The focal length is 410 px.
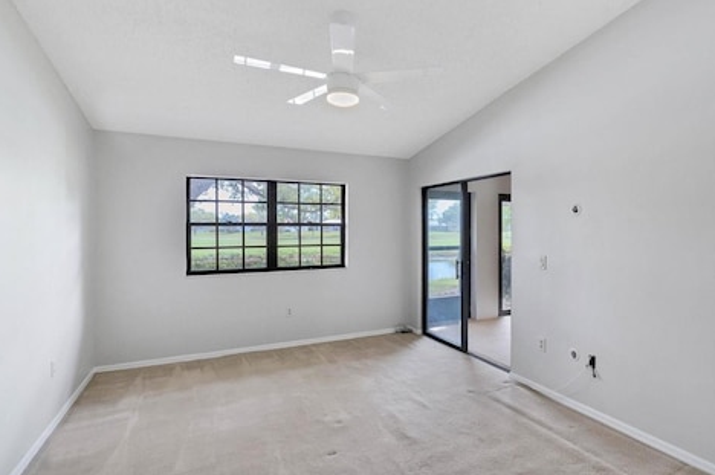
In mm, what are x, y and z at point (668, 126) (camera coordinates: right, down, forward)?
(2128, -761, 2553)

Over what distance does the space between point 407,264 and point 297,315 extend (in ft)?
5.76

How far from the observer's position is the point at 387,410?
134 inches

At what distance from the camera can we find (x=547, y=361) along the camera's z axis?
11.6ft

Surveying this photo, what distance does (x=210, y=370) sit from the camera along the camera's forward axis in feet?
15.3

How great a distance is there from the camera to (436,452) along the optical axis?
8.77 ft

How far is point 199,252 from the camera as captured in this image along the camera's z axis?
5192 millimetres

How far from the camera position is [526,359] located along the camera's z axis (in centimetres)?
380

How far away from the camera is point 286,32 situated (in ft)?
9.94

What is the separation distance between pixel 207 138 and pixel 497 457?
4489 mm

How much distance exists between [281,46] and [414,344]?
3.83 metres

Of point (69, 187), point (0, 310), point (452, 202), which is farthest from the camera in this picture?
point (452, 202)

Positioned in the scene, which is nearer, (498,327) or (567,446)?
(567,446)

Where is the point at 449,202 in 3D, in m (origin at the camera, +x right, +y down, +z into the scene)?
(1.31, -0.48, 5.52)

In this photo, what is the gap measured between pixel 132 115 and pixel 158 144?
1.85 ft

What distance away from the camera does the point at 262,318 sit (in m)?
5.37

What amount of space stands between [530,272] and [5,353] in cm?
388

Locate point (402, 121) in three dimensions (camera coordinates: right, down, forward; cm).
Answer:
(55, -133, 472)

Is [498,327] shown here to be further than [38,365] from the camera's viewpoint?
Yes

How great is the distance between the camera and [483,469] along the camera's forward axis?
2.44 metres

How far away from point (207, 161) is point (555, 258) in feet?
13.3

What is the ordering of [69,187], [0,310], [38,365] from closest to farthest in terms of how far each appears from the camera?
[0,310] < [38,365] < [69,187]

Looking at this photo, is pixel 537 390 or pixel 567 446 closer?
pixel 567 446
